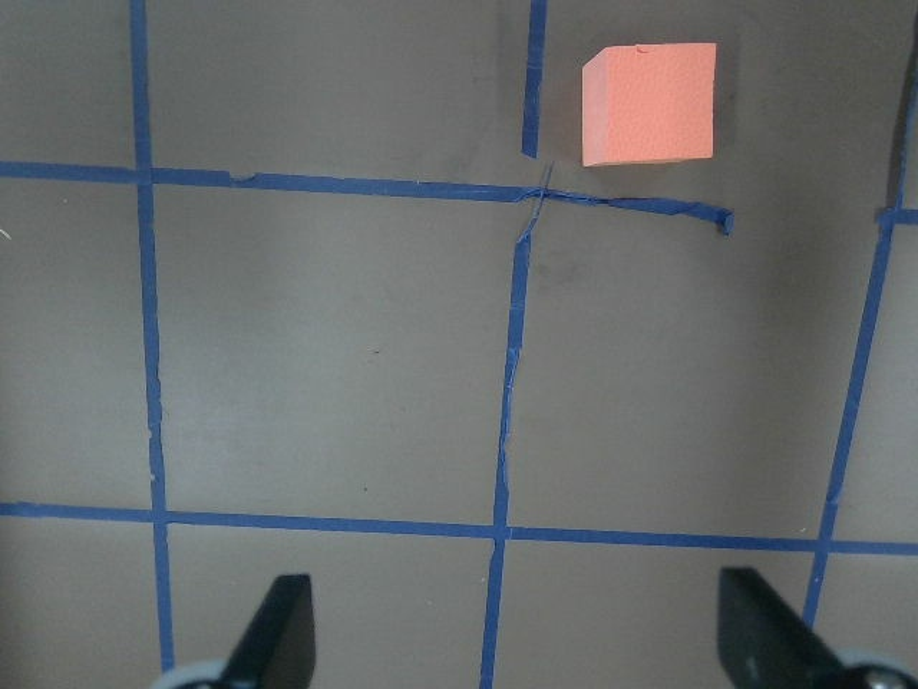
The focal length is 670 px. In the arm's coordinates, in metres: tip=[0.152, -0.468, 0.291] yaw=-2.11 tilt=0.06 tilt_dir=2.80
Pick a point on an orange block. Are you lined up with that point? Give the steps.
Orange block: pixel (649, 94)
Where the gripper would land: (477, 360)
Offset right in the image ≈ 0.092 m
Offset up in the image ≈ 0.155 m
Image right, in the arm's axes = (cos(yaw), sin(yaw)) = (cos(-2.11), sin(-2.11)) = (-0.513, -0.858)
Image up, in the arm's axes = (-sin(yaw), cos(yaw)) = (0.858, -0.513)
Move = offset right × image right + offset up × image up = 0.092 × (-0.513, -0.858) + 0.155 × (0.858, -0.513) = (0.086, -0.158) m
Goal = tip + move = (0.152, -0.468) + (0.086, -0.158) = (0.238, -0.626) m
Length of the move = √(0.086² + (-0.158)²) = 0.180 m
Lined up (within 0.02 m)? 0.180 ≥ 0.02, so no
